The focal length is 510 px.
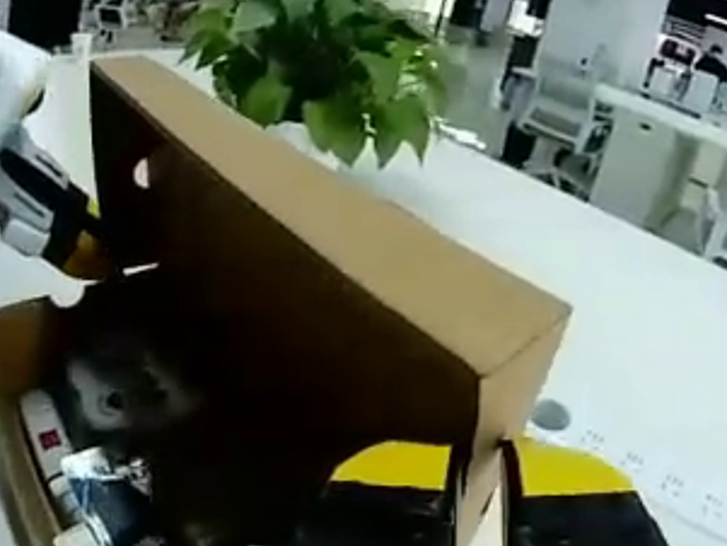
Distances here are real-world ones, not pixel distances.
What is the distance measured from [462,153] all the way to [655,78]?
4755mm

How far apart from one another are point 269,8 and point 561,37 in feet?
16.08

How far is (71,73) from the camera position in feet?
3.66

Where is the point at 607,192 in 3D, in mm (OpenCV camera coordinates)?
(1490, -479, 2851)

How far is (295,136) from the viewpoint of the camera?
619 millimetres

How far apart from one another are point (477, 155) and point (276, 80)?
66.0 centimetres

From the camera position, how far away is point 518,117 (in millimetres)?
3242

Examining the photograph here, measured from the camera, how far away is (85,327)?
0.33 m

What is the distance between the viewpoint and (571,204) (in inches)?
35.82

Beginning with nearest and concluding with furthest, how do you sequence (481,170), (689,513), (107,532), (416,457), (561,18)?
(416,457)
(107,532)
(689,513)
(481,170)
(561,18)

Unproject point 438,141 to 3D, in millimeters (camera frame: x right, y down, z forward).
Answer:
(165, -295, 1110)

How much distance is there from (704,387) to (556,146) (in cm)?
294.9

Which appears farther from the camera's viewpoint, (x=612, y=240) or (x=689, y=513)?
(x=612, y=240)

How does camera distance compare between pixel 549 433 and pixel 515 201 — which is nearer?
pixel 549 433

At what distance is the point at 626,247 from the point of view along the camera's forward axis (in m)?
0.78

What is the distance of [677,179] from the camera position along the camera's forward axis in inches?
113.94

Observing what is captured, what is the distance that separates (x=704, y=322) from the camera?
587 mm

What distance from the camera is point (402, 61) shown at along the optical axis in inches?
22.96

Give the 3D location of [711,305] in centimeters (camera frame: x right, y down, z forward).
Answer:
(50.8, 6.6, 63.2)

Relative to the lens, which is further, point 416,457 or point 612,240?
point 612,240

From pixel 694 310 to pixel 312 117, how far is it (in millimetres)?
576

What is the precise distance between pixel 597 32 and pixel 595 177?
239.3 centimetres

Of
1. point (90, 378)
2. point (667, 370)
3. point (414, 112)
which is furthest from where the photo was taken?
point (414, 112)
